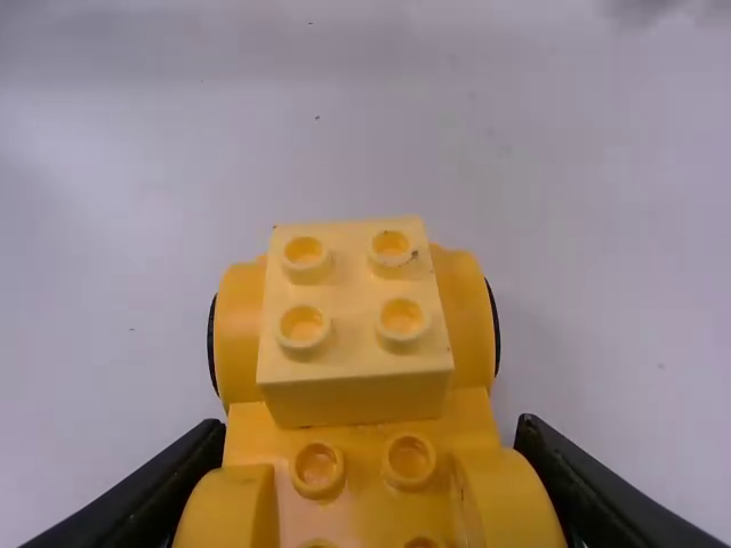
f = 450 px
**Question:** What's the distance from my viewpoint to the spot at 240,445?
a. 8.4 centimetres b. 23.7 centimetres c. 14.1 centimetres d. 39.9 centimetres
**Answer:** a

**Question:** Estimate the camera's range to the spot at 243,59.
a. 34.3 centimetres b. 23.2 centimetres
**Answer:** b

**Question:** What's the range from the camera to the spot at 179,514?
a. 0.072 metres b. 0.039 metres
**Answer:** a

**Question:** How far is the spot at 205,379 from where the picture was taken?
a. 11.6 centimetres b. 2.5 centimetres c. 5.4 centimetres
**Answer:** a

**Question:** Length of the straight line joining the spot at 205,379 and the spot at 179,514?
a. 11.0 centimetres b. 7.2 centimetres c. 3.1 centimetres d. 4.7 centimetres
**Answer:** d

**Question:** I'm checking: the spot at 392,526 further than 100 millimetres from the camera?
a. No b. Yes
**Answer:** a

